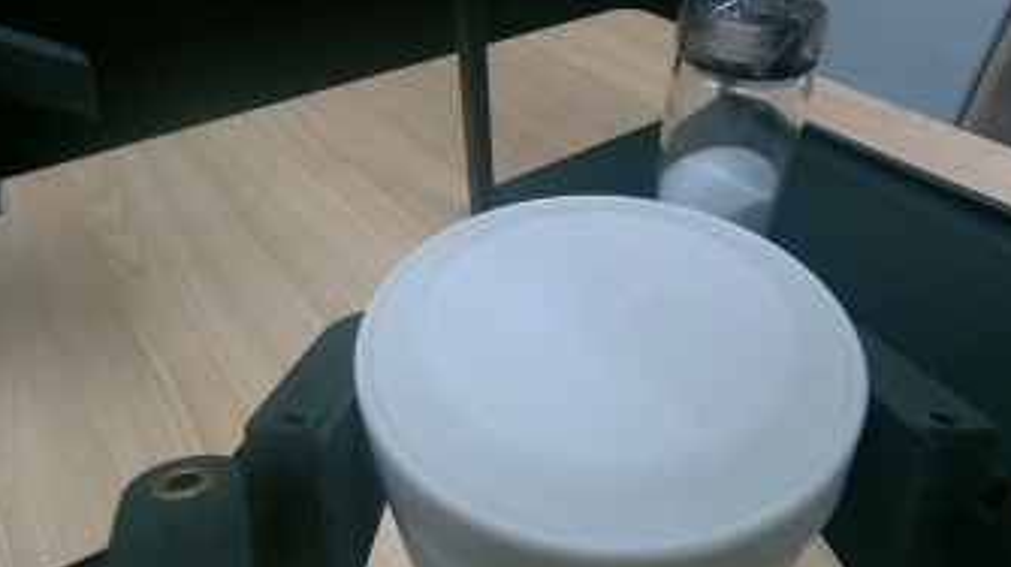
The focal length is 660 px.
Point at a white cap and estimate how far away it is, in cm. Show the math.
Position in the image: (608, 369)
Endpoints: (369, 432), (858, 432)
Apparent size = 858 − 369 = 489 px
Actual size ≈ 5.1 cm
Distance = focal length × actual size ÷ apparent size = 660 × 5.1 ÷ 489 = 6.9 cm
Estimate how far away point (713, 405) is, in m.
0.071
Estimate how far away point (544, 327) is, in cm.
8.0
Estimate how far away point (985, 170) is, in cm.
44.3
